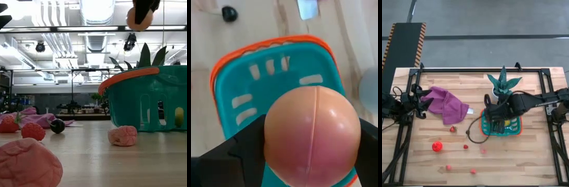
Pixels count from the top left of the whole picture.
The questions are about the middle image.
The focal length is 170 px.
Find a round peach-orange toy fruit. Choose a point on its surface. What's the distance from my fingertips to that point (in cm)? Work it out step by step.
Where the fingertips would meet: pixel (311, 121), depth: about 10.9 cm
Round peach-orange toy fruit: pixel (312, 136), depth: about 7.5 cm
Ahead = object depth - fingertip depth = 7.5 - 10.9 = -3.4 cm
Right of the fingertips: about -0.3 cm
Down from the fingertips: about 0.1 cm
Straight-line distance = sqrt(ahead^2 + right^2 + down^2) = sqrt((-3.4)^2 + (-0.3)^2 + 0.1^2) = 3.4 cm
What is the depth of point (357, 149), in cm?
8.2
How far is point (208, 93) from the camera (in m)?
0.291
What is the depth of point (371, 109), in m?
0.329
